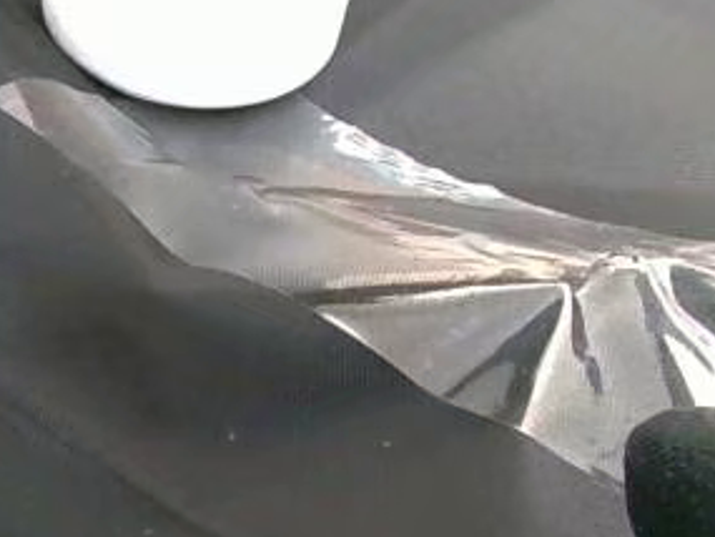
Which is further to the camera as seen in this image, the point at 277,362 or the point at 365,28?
the point at 365,28

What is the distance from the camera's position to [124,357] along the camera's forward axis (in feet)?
0.431

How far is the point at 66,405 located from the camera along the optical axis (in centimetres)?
12.8

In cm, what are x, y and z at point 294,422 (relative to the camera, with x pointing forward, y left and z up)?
(12.8, 0.8, -2.0)

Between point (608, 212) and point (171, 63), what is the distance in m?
0.077

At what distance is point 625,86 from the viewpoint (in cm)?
20.2

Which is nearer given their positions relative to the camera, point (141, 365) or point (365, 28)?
point (141, 365)

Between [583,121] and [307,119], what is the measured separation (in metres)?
0.051

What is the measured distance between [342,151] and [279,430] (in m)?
0.059

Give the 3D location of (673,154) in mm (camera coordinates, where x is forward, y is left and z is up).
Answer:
(191, -56, 20)

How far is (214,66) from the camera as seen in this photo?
0.573 feet

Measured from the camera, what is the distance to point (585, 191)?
178 mm

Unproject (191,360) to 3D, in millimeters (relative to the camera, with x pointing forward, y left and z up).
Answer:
(131, 22, -12)

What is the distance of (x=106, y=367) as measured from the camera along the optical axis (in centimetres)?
13.0

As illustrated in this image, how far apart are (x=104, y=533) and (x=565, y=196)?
0.097 meters

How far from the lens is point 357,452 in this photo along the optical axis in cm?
12.7

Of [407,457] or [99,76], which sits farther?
[99,76]

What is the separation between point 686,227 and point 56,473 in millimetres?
111

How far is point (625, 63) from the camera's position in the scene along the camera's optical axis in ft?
0.679

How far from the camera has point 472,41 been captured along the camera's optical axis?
20.2cm
